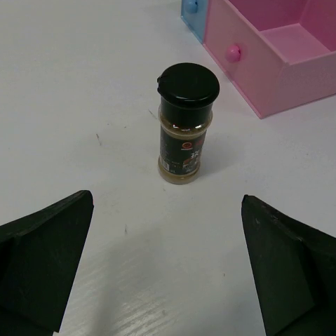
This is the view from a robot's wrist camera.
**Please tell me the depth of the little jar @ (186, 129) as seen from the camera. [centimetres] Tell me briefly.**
Relative to the camera, the little jar @ (186, 129) sits at a depth of 19.3 centimetres.

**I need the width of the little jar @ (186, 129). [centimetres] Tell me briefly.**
To grasp the little jar @ (186, 129), the gripper must open about 3.6 centimetres.

